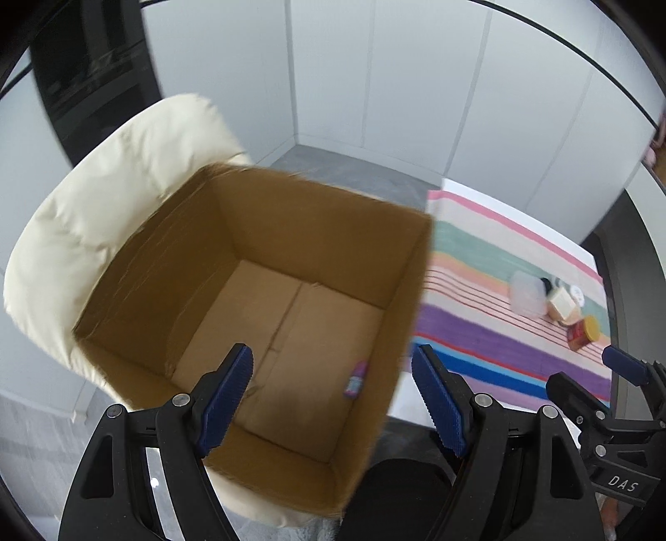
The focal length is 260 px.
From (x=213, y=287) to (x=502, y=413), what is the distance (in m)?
0.436

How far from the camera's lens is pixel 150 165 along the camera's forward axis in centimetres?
32.1

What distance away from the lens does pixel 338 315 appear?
41.2cm

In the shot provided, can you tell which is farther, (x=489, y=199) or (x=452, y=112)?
(x=452, y=112)

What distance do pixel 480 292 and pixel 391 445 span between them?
1.884 ft

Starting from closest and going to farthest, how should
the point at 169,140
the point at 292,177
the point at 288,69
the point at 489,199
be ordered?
the point at 292,177 < the point at 169,140 < the point at 489,199 < the point at 288,69

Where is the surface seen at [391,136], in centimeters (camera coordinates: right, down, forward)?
(30.6, -73.1, 112.0)

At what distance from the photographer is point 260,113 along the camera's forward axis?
1.011m

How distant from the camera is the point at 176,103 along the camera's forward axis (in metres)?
0.309

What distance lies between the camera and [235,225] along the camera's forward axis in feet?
1.241

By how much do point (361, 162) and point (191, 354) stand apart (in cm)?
129.9

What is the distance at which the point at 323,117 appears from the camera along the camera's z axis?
1197 millimetres

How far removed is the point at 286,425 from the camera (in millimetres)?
320

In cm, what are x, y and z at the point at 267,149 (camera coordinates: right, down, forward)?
(-34.0, -70.3, 120.8)

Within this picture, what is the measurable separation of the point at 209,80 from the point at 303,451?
3.726 feet

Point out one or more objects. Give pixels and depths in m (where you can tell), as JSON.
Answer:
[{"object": "small purple bottle", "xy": [355, 380], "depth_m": 0.350}, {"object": "cream padded chair", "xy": [105, 199]}, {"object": "dark panel", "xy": [88, 83]}, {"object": "open cardboard box", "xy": [200, 249], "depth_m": 0.349}]

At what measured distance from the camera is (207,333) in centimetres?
38.8

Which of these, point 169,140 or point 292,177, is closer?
point 292,177
